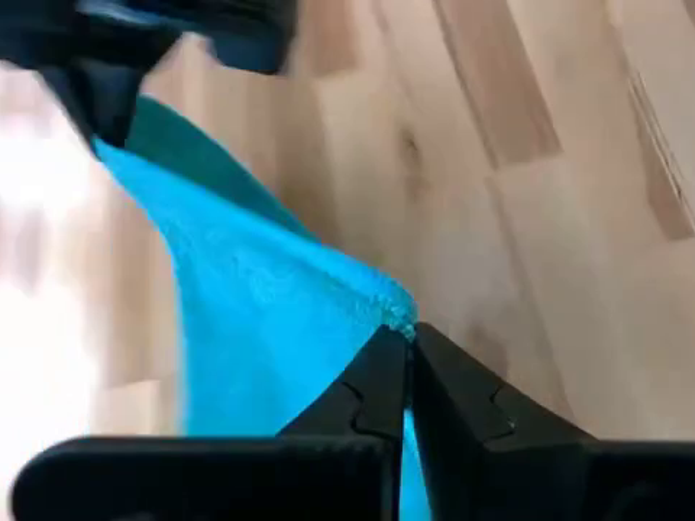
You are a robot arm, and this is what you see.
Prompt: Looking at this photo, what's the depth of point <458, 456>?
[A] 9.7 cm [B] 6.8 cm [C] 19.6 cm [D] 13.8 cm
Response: [B]

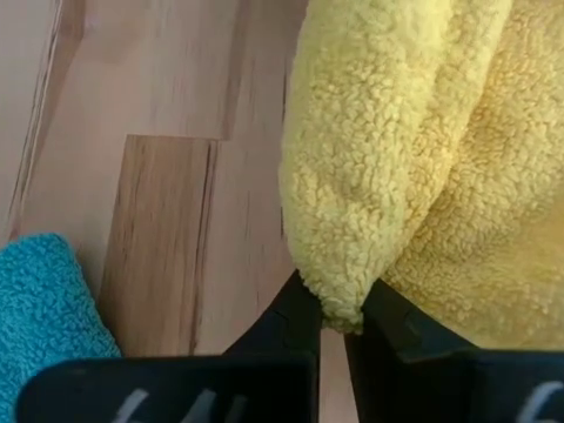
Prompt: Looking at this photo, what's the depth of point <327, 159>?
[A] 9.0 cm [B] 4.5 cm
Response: [A]

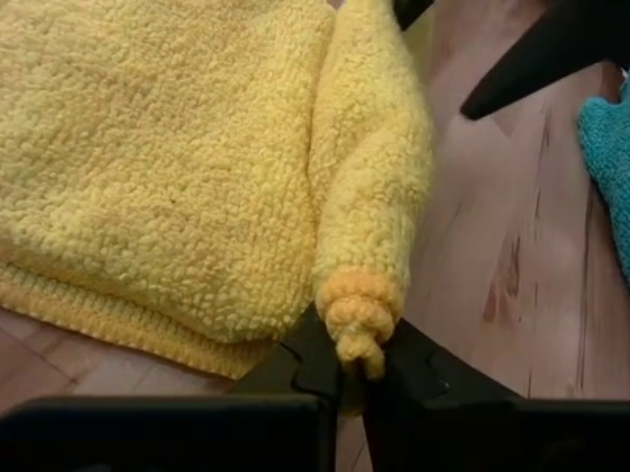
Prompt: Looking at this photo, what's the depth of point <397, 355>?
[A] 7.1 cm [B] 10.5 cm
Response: [A]

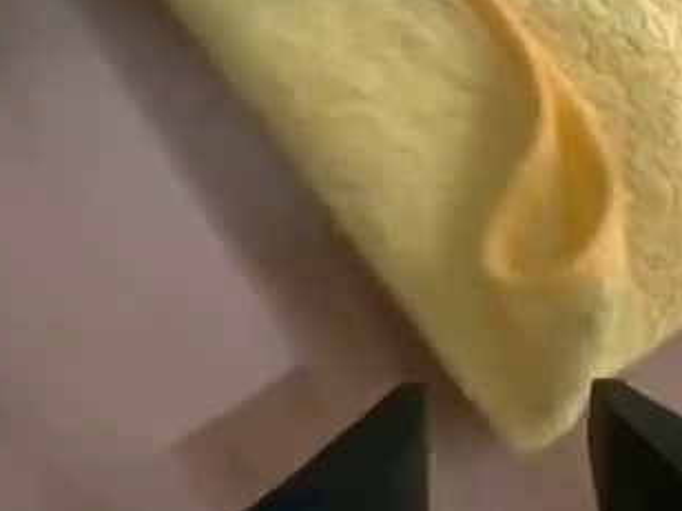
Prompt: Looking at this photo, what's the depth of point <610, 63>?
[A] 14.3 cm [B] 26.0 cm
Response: [A]

